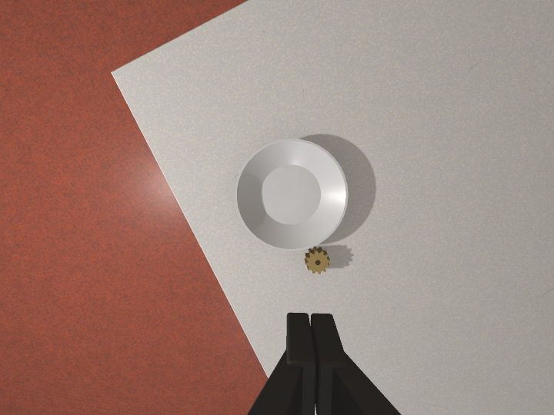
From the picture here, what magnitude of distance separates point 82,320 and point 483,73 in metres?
1.850

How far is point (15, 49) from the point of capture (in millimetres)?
1197

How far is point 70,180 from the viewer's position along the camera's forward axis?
1.287 m

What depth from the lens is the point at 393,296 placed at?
39.8cm

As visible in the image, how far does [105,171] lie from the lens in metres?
1.276

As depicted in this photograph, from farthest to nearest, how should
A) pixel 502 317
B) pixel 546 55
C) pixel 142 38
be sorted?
pixel 142 38 > pixel 502 317 > pixel 546 55

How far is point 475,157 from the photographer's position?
363mm

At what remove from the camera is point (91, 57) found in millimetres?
1195

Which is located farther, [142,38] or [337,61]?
[142,38]

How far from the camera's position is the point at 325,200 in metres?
0.370

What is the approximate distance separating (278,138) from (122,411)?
1892mm

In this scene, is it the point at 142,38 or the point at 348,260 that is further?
the point at 142,38

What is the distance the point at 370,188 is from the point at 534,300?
0.302m

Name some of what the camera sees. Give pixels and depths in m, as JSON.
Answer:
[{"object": "gear", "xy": [318, 263], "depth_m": 0.375}, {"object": "plate", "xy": [291, 194], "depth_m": 0.373}]

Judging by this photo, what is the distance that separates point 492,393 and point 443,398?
7.6 centimetres

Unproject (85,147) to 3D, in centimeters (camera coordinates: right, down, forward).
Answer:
(-91.6, -28.4, 126.0)

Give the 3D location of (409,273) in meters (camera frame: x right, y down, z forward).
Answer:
(0.197, 0.099, 0.392)

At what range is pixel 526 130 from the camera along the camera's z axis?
1.168ft
